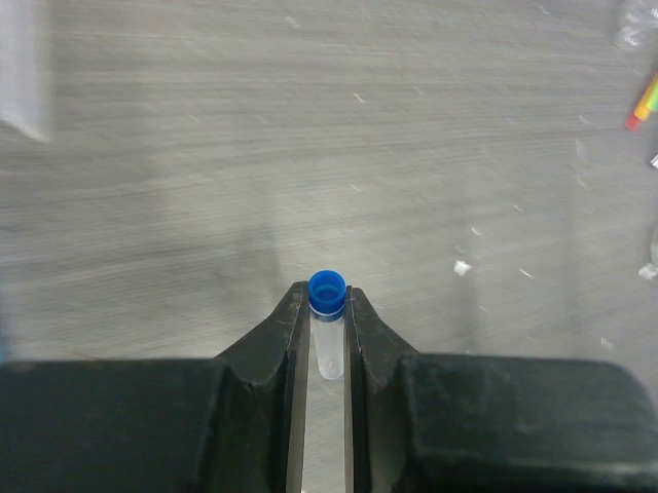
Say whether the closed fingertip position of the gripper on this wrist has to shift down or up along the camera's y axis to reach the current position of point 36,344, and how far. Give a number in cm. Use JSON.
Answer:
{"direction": "down", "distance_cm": 2.5}

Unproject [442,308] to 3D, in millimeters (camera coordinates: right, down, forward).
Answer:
(76, 41, 271)

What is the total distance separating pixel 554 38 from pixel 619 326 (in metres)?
0.254

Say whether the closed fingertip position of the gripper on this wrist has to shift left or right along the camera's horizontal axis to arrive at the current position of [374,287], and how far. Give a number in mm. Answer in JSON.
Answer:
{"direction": "right", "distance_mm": 30}

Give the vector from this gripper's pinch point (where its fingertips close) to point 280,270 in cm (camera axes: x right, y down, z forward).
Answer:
(-2.5, -0.5, 7.1)

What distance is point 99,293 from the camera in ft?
0.601

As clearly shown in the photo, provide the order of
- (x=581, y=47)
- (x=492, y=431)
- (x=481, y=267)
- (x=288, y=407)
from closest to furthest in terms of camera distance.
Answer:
(x=492, y=431), (x=288, y=407), (x=481, y=267), (x=581, y=47)

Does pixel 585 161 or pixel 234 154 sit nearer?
pixel 234 154

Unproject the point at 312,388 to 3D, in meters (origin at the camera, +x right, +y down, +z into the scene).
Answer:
(-0.010, 0.081, 0.232)

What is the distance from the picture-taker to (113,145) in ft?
0.599

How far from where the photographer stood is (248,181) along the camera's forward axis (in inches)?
8.27

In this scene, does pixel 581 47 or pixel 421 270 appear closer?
pixel 421 270

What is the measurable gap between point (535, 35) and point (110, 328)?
13.32 inches

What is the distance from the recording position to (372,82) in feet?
0.783

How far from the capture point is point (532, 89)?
0.973ft

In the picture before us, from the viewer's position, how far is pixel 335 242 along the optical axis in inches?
9.21

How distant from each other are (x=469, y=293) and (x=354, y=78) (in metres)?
0.161

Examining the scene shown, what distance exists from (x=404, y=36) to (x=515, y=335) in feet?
0.739

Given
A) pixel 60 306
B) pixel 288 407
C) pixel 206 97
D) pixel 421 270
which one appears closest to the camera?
pixel 288 407

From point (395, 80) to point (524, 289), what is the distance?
0.597 ft

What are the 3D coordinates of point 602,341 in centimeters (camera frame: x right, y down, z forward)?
(24.1, 8.2, 35.1)

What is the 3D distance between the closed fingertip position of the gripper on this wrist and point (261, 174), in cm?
9.1

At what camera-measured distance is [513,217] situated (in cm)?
29.5

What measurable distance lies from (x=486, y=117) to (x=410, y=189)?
83mm

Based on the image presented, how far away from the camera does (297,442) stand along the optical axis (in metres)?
0.097

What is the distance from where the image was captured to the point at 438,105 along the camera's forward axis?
261 mm
